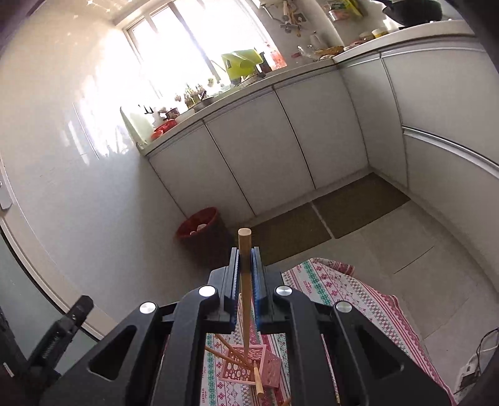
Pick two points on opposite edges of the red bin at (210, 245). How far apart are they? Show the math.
Real size ≈ 24.2 cm
Edges: (188, 251), (227, 230)
Apparent size = sqrt((227 - 188)^2 + (251 - 230)^2) = 44 px
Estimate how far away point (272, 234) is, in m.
1.10
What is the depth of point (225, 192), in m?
1.11
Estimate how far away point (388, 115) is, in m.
0.60
